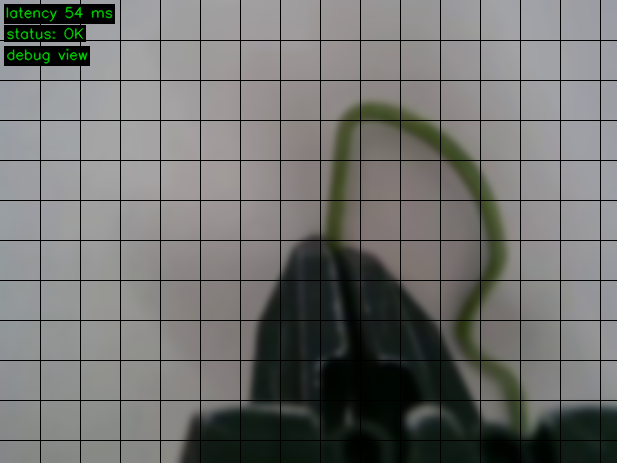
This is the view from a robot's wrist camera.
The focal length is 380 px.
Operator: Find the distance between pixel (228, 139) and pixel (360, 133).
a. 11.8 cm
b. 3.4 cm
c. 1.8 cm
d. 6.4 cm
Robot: b.
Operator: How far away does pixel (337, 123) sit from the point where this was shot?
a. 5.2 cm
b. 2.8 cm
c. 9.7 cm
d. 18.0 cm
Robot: c.
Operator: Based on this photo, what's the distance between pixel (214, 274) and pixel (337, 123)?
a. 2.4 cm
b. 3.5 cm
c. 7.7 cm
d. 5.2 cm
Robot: d.
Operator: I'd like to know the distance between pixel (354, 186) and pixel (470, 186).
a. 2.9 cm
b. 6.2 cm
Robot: a.
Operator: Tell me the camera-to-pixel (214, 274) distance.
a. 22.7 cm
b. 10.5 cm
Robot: b.
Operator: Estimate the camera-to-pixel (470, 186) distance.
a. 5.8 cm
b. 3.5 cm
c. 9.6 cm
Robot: c.
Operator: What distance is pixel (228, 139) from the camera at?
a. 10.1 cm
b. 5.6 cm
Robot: a.
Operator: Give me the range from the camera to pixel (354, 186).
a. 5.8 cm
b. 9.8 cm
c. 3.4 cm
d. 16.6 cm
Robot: b.
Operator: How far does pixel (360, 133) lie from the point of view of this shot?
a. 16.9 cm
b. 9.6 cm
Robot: b.
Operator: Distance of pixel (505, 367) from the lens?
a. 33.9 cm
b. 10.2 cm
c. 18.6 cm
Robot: b.
